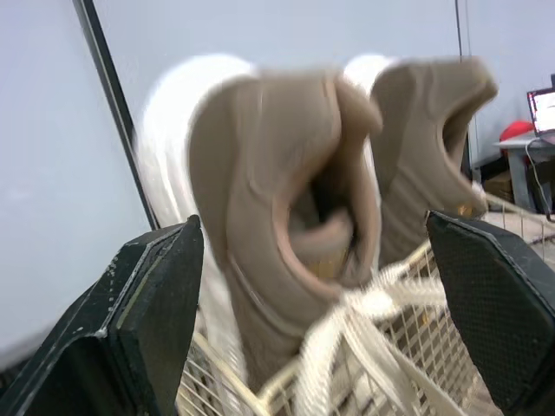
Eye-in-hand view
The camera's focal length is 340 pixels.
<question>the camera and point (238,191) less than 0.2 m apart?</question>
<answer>yes</answer>
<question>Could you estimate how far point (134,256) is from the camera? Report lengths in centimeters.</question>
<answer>Depth: 7.2 cm.</answer>
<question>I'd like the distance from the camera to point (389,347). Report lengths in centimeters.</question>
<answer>13.8 cm from the camera.</answer>
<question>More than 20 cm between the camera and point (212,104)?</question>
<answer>no</answer>
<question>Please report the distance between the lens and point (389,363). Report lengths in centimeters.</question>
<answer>Around 13.7 cm.</answer>
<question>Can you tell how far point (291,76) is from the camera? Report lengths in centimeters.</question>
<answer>Around 12.5 cm.</answer>
